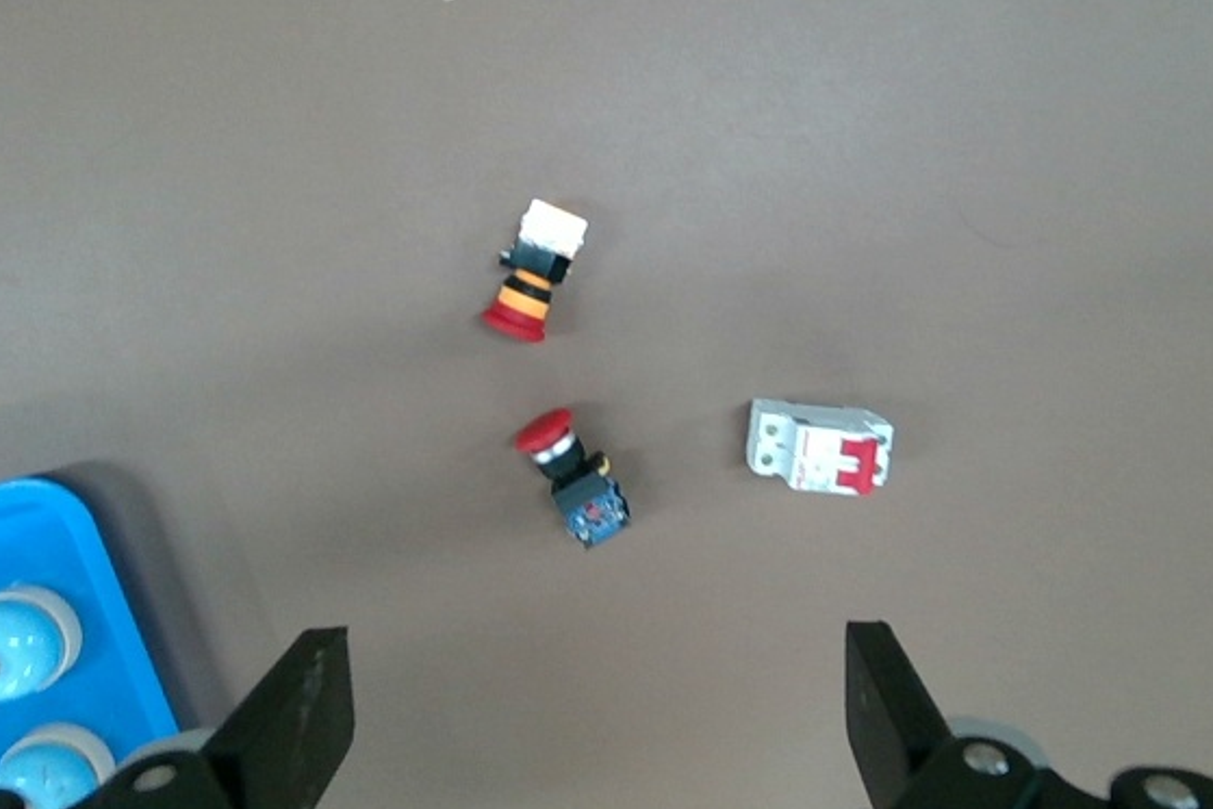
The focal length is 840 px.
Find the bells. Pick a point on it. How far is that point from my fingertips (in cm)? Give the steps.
Where the fingertips would meet: at (598, 638), depth: about 16.4 cm
Bells: at (5, 640), depth: about 46.6 cm
Ahead = object depth - fingertip depth = 46.6 - 16.4 = 30.2 cm
Right of the fingertips: about -35.3 cm
Down from the fingertips: about 11.3 cm
Distance = sqrt(ahead^2 + right^2 + down^2) = sqrt(30.2^2 + (-35.3)^2 + 11.3^2) = 47.8 cm
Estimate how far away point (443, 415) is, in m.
0.507
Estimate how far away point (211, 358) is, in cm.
49.5
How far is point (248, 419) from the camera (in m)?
0.501
